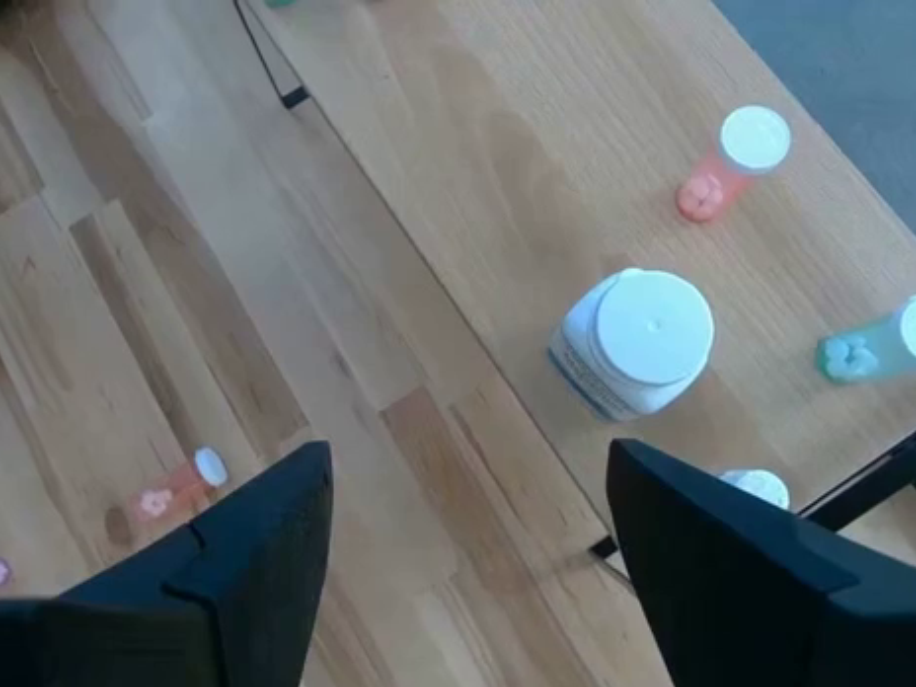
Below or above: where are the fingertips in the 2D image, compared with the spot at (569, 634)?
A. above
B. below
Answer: A
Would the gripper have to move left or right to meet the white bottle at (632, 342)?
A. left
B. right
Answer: B
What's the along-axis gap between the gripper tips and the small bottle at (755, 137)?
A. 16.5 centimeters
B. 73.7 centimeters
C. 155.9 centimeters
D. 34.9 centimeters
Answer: A
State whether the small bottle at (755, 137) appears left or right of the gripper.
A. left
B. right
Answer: B
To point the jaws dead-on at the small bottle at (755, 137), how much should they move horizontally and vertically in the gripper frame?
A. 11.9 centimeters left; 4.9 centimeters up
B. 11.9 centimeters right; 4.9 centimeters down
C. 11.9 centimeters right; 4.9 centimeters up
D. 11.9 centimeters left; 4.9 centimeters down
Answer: C
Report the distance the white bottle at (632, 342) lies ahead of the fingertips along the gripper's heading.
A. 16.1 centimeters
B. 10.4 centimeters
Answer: B
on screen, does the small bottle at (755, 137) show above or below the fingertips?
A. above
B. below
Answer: A
